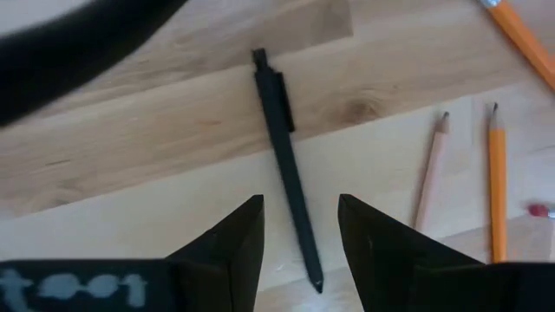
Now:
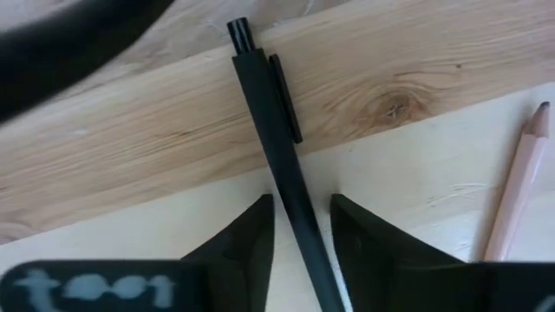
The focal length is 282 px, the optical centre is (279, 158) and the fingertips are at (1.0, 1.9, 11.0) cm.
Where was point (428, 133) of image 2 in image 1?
[378, 129]
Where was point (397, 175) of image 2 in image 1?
[358, 157]
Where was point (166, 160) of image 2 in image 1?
[197, 142]
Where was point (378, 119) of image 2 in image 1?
[346, 118]
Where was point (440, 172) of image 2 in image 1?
[386, 156]
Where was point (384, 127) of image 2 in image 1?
[349, 124]
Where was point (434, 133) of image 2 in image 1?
[382, 129]
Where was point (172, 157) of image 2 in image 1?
[202, 140]
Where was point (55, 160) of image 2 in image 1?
[110, 140]
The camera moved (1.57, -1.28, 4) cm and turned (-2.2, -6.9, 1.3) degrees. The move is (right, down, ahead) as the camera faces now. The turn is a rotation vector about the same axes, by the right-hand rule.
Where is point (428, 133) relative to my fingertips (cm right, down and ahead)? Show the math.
Same point in image 1: (378, 129)
Lens distortion: small, but the point shifts too little to triangulate reliably
Depth by eye ≈ 9.3 cm
Right of the camera = (x − centre x) × depth / focal length = (428 − 279) × 9.3 / 282 = 4.9 cm
Down from the camera = (y − centre y) × depth / focal length = (133 − 158) × 9.3 / 282 = -0.8 cm
From the fingertips = (right, down, depth) − fingertips = (4.9, -0.8, 9.3) − (1.0, 1.9, 11.0) = (3.9, -2.7, -1.7) cm
Would the fingertips close on that exact spot? no
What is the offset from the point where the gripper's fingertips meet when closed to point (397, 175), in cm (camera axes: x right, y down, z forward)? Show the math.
Same point in image 1: (358, 157)
Lens distortion: small
Without the rotation = (358, 157) rotated by (2.2, 6.9, -1.3) degrees = (396, 144)
Parallax in y = 144 − 175 = -31 px
Pixels from centre = 144 − 158 = -14 px
Depth = (focal length × move down − pixels from centre × move ahead) / parallax = (282 × (-1.28) − (-14) × 4) / (-31) = (-360.96 − (-56)) / (-31) = -304.96 / (-31) = 9.8 cm
Right of the camera = (x − centre x) × depth / focal length = (397 − 279) × 9.8 / 282 = 4.1 cm
Down from the camera = (y − centre y) × depth / focal length = (175 − 158) × 9.8 / 282 = 0.6 cm
From the fingertips = (right, down, depth) − fingertips = (4.1, 0.6, 9.8) − (1.0, 1.9, 11.0) = (3.1, -1.3, -1.2) cm
Would the fingertips close on that exact spot? maybe
